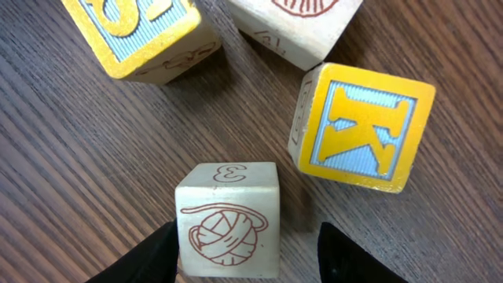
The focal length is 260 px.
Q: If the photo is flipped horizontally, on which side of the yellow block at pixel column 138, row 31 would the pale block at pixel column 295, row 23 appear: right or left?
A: left
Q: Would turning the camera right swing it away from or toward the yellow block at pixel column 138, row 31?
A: away from
